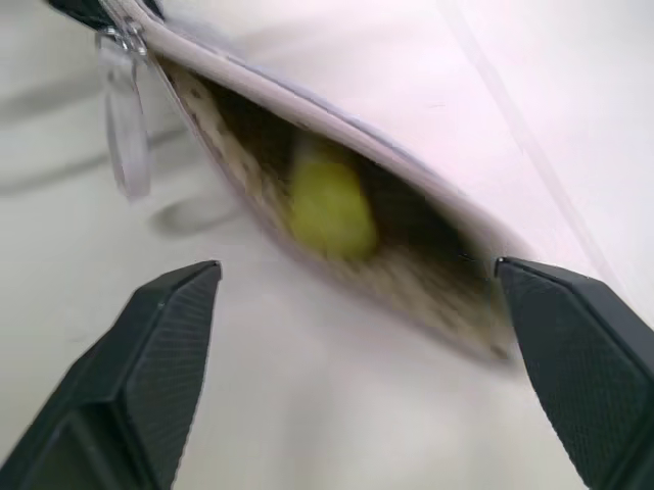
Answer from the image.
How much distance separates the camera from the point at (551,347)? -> Depth: 7.8 cm.
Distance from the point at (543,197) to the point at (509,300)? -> Around 20.9 cm, point to point.
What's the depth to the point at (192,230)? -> 18.1 cm, roughly.
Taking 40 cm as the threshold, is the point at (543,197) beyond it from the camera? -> No.
